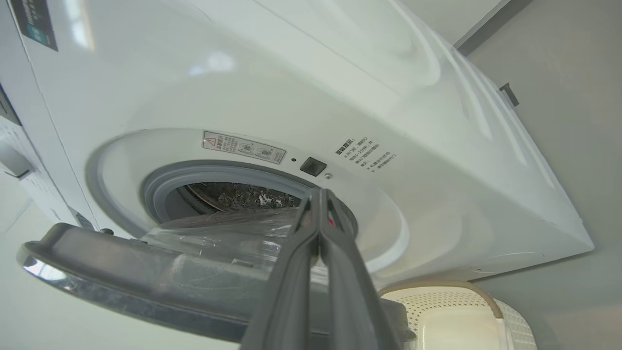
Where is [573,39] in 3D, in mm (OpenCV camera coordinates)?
(568, -334, 480)

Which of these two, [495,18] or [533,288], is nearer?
[533,288]

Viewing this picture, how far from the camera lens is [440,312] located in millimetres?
517

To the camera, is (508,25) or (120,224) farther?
(508,25)

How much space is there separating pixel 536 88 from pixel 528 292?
443 mm

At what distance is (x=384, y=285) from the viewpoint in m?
0.492

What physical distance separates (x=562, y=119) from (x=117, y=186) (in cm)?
76.9

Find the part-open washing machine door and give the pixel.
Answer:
[121, 277]

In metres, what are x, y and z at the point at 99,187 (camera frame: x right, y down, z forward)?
(-0.268, -0.008, 0.298)

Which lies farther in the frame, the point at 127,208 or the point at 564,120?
the point at 564,120

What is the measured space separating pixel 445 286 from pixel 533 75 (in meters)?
0.535

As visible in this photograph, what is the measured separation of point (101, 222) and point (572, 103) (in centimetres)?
86.7

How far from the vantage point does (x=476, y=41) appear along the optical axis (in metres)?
0.699

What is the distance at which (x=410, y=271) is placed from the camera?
41.1 centimetres

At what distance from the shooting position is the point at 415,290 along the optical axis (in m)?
0.466

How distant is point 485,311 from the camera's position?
1.456 ft

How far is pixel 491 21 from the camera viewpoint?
700 mm

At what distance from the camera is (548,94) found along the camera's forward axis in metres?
0.491
